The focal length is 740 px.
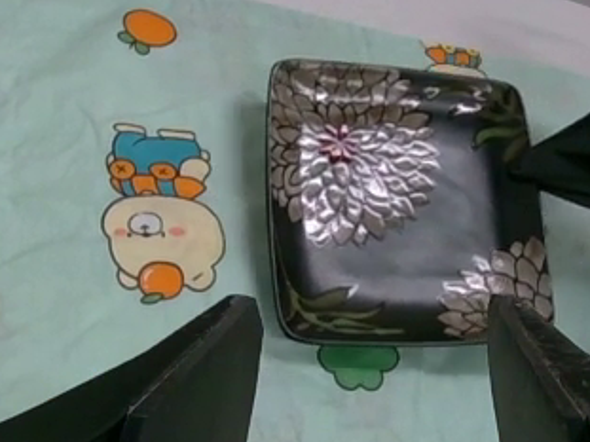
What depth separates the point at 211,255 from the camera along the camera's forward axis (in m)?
0.46

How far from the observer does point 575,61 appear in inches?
27.86

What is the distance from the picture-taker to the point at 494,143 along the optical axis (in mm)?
512

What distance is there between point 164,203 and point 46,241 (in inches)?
2.76

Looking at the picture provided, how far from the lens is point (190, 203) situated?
471 millimetres

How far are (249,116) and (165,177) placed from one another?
3.22 inches

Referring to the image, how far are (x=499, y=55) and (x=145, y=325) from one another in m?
0.41

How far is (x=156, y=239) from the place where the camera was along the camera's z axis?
45.4 centimetres

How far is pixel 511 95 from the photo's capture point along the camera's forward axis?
53.3 cm

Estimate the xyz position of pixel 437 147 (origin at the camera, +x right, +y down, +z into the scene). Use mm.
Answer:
(98, -51, 502)

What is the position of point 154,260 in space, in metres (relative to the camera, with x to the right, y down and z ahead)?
(-0.080, 0.023, 0.447)

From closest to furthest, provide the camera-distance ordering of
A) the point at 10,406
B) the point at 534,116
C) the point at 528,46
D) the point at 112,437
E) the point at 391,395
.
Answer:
the point at 112,437, the point at 10,406, the point at 391,395, the point at 534,116, the point at 528,46

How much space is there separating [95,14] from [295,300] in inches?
9.44

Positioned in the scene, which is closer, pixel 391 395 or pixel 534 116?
pixel 391 395

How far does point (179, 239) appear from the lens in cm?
45.8

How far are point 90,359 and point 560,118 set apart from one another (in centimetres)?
45.9

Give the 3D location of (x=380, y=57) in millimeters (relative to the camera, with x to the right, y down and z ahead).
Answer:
(70, -132, 601)

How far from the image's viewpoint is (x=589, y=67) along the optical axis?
28.00 inches

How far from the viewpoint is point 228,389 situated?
12.7 centimetres

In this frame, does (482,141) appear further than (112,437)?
Yes

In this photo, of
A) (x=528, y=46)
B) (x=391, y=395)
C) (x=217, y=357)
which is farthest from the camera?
(x=528, y=46)

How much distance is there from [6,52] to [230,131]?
14.2 cm

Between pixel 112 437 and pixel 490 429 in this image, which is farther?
pixel 490 429
